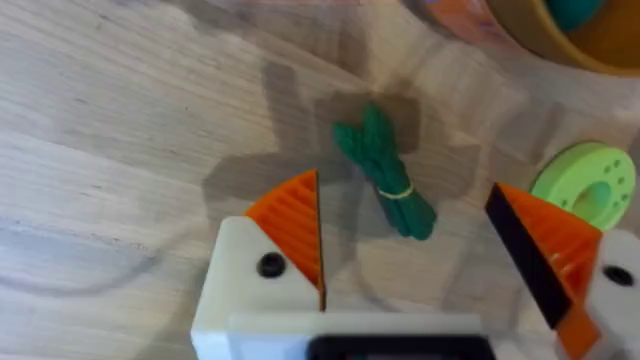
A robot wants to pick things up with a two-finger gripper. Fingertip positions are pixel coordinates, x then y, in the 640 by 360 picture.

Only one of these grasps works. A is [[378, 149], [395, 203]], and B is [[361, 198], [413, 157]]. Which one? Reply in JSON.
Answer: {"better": "B", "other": "too_narrow"}

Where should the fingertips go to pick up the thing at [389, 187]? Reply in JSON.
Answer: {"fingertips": [[358, 194], [412, 154]]}

